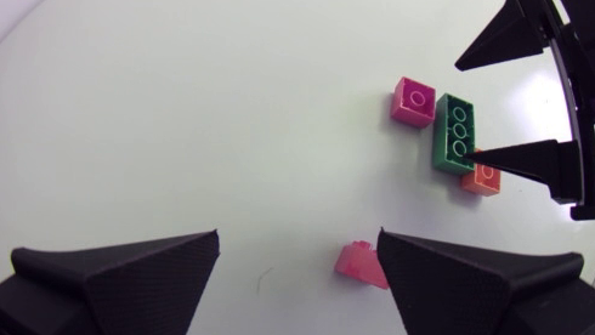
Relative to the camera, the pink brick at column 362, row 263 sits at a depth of sixteen centimetres.
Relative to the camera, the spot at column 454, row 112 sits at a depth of twenty-one centimetres.
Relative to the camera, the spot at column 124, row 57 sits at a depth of twenty-two centimetres.
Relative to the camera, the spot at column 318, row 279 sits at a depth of eighteen centimetres.
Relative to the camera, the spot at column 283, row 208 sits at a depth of nineteen centimetres.
